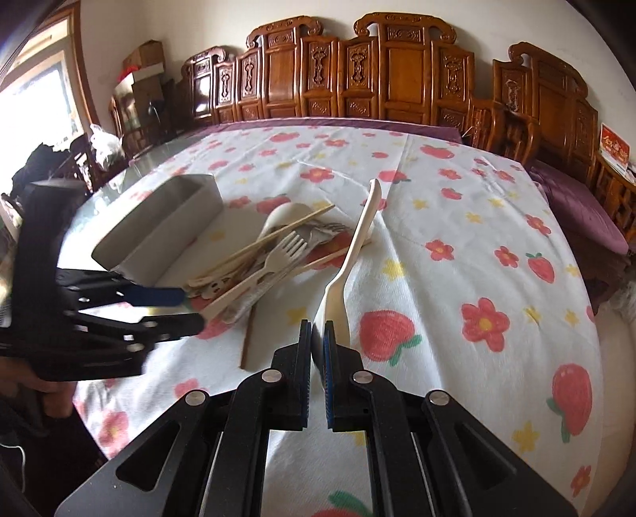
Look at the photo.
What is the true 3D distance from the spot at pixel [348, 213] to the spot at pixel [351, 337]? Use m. 0.171 m.
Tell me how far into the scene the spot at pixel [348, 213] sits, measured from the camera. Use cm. 30.7 cm.
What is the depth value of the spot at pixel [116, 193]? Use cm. 53.9 cm.
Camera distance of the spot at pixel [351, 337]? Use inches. 7.6 in.
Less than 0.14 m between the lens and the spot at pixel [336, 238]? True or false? False.
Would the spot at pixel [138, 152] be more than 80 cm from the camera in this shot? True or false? True.
